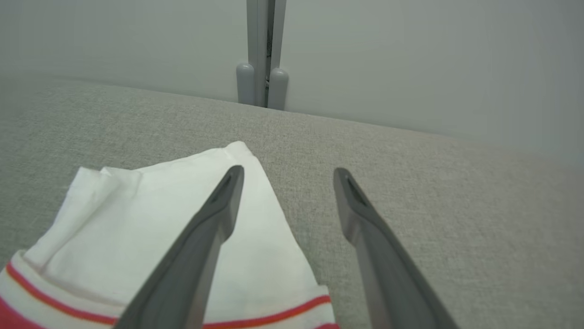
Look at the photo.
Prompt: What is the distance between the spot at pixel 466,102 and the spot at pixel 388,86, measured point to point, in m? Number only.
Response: 0.170

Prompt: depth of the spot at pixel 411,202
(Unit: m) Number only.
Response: 0.175

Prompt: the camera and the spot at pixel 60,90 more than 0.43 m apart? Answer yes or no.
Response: no

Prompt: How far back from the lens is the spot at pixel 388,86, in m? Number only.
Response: 0.463

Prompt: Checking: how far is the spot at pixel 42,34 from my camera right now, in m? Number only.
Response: 0.447

